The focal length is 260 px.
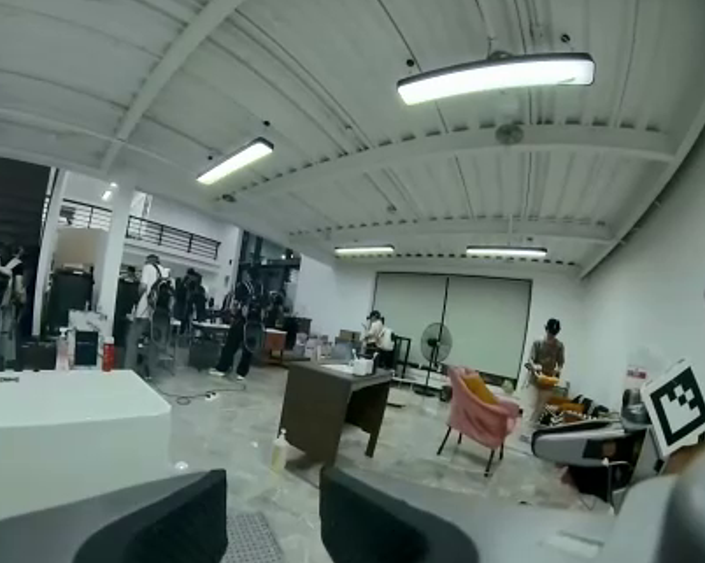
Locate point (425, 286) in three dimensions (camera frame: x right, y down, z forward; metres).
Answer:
(1.571, 0.089, 5.923)

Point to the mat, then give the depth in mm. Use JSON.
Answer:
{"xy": [246, 544], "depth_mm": 718}

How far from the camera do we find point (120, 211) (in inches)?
105.42

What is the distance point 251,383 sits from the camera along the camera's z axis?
3509 millimetres

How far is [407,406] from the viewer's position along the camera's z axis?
13.054ft

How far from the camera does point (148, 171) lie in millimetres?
2995

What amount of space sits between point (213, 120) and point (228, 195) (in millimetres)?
1103

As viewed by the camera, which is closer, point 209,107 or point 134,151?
point 209,107

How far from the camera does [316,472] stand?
1.518 metres

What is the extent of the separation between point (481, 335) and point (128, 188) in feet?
21.848

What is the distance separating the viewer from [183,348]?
375.1 centimetres

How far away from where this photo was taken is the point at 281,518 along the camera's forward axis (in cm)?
96.8

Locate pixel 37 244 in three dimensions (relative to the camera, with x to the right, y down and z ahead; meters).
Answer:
(-4.110, -0.830, 2.044)

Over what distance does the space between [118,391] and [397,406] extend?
3794 mm

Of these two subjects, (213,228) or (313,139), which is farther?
(213,228)

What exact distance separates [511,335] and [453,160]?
392.4cm

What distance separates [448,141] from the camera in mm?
2418

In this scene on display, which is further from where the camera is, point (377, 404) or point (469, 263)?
point (469, 263)
